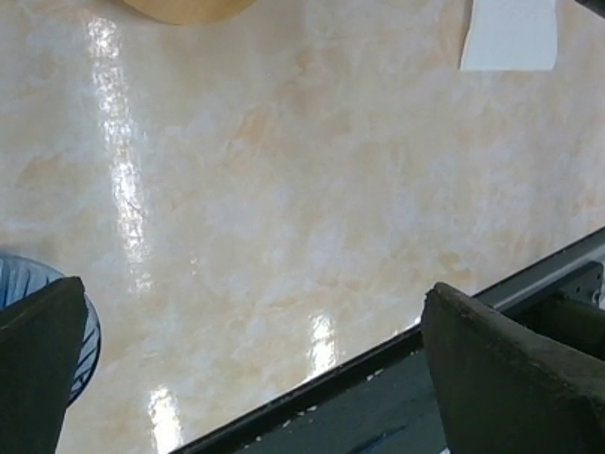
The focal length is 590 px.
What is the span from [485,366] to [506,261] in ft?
1.421

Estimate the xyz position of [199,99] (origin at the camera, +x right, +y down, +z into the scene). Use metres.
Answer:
(-0.052, -0.064, 0.289)

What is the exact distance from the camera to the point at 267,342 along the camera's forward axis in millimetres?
361

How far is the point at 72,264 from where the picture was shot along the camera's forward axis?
0.875 feet

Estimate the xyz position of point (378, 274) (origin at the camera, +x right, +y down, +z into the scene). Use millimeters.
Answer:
(52, 33, 414)

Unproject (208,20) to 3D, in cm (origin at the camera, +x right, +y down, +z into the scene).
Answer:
(-4.1, -9.1, 25.4)

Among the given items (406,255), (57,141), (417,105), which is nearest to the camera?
(57,141)

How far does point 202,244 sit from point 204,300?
3.3 cm

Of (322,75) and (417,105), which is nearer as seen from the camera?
(322,75)

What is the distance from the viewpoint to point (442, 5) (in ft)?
1.269

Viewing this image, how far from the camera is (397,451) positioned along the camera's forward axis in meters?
0.475

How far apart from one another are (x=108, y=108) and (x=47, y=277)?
8.1 centimetres

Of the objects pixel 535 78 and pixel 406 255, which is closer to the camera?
pixel 406 255

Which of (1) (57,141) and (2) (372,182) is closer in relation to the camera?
(1) (57,141)

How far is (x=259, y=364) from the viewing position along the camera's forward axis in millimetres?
362

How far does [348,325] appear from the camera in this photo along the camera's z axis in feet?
1.335

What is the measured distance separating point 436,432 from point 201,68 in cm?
37.1

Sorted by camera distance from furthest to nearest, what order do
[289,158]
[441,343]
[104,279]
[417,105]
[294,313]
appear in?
[417,105] > [294,313] > [289,158] > [104,279] > [441,343]

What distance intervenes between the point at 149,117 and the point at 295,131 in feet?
0.300

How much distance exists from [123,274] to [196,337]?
0.063 metres

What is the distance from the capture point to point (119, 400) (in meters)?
0.302

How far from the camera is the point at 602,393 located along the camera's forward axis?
0.276 ft

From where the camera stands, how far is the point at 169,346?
1.032ft
